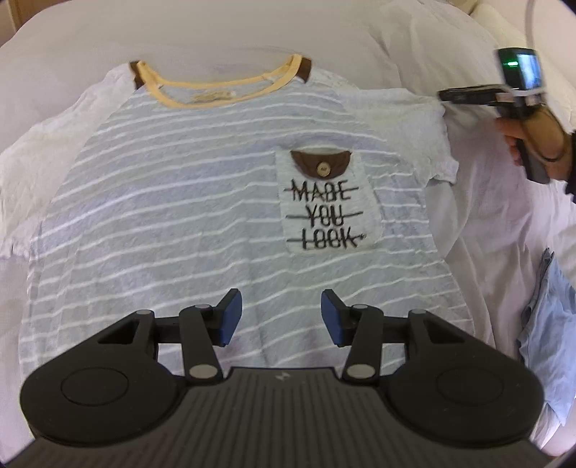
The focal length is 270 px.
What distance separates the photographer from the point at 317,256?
0.779ft

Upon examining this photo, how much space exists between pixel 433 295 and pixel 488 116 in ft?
1.102

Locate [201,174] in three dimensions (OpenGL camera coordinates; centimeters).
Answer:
(-8.3, 6.2, -24.6)

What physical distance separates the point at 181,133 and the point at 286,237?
6.28 inches

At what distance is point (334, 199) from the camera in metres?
0.259

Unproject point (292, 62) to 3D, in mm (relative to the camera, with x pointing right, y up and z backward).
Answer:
(6, 250, -323)

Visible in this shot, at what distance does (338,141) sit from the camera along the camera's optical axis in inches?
11.18

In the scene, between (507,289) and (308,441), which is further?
(507,289)

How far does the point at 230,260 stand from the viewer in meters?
0.223

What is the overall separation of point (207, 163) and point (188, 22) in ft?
1.174

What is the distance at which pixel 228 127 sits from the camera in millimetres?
269

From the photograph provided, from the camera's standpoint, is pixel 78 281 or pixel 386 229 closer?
pixel 78 281

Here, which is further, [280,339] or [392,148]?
[392,148]

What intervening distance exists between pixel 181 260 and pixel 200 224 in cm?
3.6

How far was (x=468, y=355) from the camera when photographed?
61 millimetres

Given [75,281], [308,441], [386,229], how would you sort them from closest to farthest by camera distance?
1. [308,441]
2. [75,281]
3. [386,229]

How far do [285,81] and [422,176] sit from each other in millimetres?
214

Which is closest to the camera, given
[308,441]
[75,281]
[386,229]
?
[308,441]

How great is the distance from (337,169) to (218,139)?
0.127 m

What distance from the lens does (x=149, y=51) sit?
1.022 feet

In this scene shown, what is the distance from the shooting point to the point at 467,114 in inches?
13.10

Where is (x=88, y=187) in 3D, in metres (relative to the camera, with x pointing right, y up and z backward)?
(-0.201, 0.052, -0.213)

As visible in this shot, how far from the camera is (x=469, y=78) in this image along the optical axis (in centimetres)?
35.8
